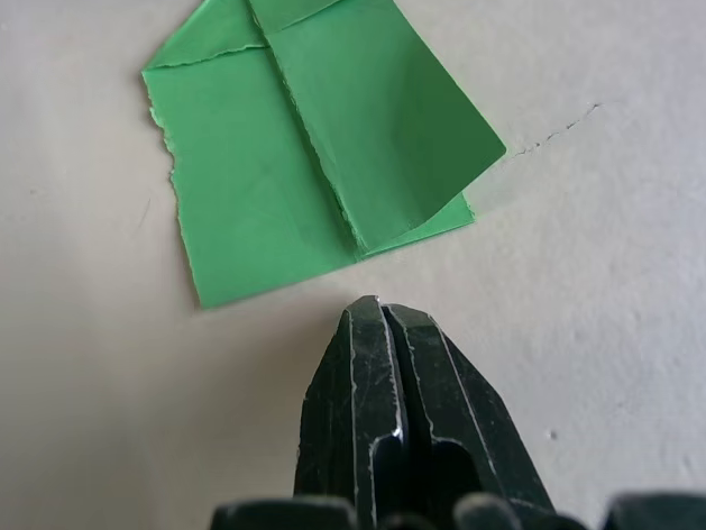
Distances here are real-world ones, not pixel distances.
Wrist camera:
<question>The spot at column 565, row 91 and the spot at column 526, row 199: distance? Answer in a sentence.</question>
<answer>It's about 38 millimeters.</answer>
<question>The spot at column 690, row 138 and the spot at column 340, row 270: distance? Answer in a sentence.</question>
<answer>It's about 105 millimeters.</answer>
<question>The spot at column 672, row 316 and the spot at column 16, row 276: distance? Answer in a sentence.</question>
<answer>It's about 162 millimeters.</answer>
<question>What's the depth to the spot at column 690, row 138? Tell me briefly.</question>
<answer>Roughly 121 millimeters from the viewpoint.</answer>
<question>Depth of the spot at column 526, row 199 from the viewer? Answer in a sentence.</question>
<answer>It's about 115 millimeters away.</answer>
